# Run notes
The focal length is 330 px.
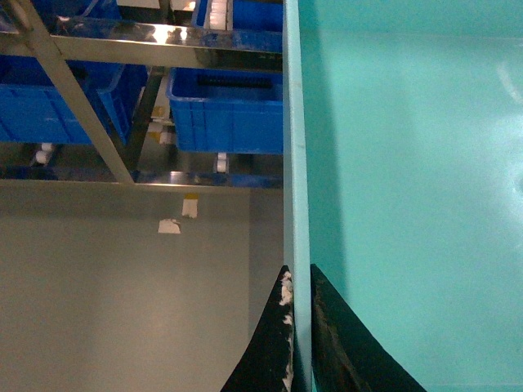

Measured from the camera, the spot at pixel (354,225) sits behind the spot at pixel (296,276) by 4.1 in.
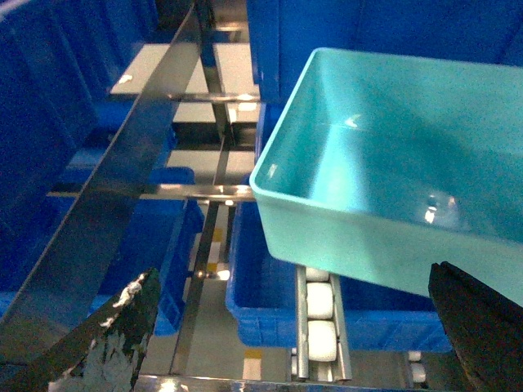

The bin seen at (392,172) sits 14.8 in from the camera.
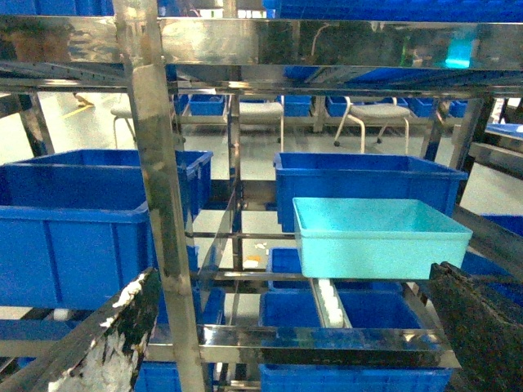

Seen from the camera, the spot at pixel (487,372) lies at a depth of 3.1 in.
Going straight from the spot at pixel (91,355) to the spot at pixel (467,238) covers 26.6 in.
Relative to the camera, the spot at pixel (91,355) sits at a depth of 2.6 in.
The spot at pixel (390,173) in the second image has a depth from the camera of 14.8 in.
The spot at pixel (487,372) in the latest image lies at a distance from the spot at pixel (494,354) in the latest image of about 0.3 in.
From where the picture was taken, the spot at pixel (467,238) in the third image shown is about 24.0 in away.
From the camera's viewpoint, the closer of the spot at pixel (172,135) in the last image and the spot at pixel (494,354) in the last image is the spot at pixel (494,354) in the last image.
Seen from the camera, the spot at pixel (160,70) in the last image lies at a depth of 11.4 in.
